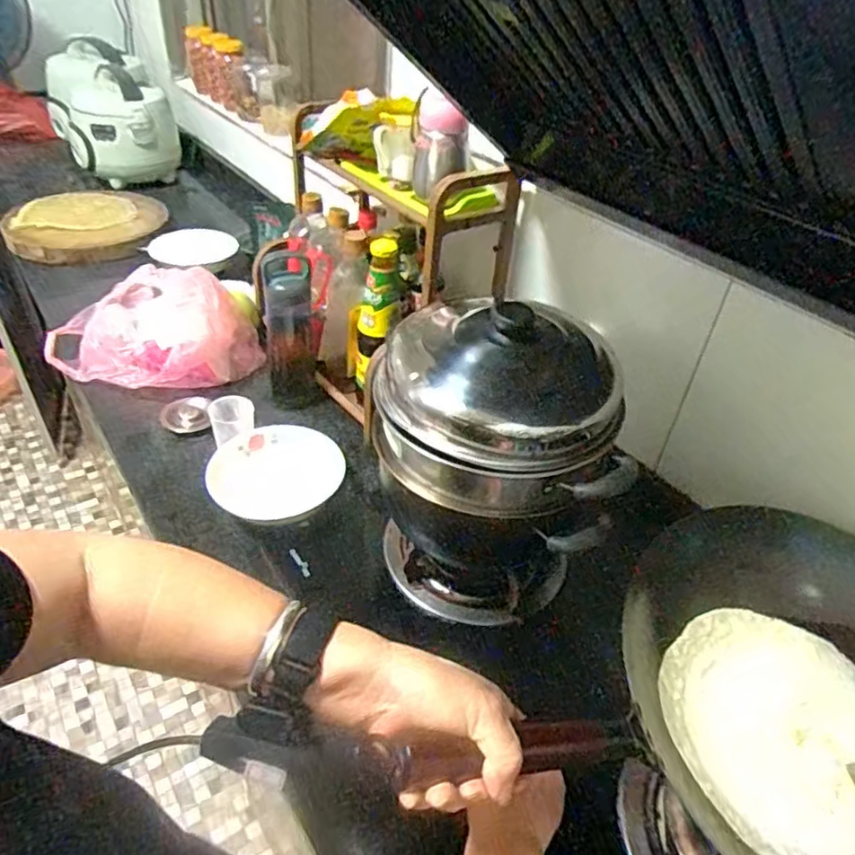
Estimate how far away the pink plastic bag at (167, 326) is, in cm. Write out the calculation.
Endpoints: (43, 351), (264, 351)
Real span: about 35.9 cm
Apparent span = 264 - 43 = 221 px
Focal length: about 640 px
Depth = focal length * real span / apparent span = 640 * 35.9 / 221 = 104.0 cm
